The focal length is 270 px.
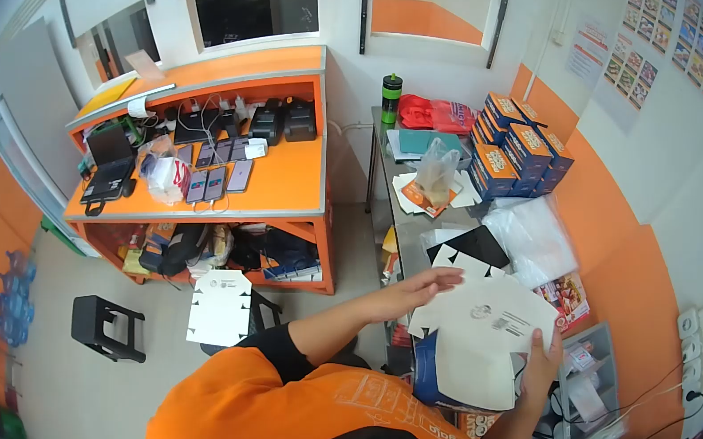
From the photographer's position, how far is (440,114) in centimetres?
112.4

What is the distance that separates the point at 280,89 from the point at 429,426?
1336mm

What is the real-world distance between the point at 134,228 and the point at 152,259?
0.315m

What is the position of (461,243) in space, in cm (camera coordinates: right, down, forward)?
(112.8, 24.8, 261.7)

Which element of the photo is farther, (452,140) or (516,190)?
(452,140)

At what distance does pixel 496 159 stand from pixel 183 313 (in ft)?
5.797

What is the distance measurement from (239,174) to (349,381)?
0.882 meters

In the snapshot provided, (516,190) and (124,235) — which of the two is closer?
(516,190)

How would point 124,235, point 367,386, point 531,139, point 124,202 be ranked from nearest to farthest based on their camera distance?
point 367,386
point 531,139
point 124,202
point 124,235

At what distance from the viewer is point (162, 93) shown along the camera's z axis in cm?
82.6

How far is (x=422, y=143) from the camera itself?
1056mm

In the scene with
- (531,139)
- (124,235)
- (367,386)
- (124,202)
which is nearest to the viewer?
(367,386)

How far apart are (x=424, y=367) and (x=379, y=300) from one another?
12.7 centimetres

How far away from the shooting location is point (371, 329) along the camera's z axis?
135.9cm

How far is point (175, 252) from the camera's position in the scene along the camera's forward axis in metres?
1.220

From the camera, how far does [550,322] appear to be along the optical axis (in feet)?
1.091

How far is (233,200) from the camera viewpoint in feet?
2.978

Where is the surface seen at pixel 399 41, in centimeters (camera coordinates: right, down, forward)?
(22.3, -80.1, 102.1)

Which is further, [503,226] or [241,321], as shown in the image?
[241,321]

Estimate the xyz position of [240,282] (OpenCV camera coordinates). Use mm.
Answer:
(-480, 277, 1087)

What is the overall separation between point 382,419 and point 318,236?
0.817 metres

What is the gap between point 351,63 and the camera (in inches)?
43.43

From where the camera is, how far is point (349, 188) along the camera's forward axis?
72.36 inches
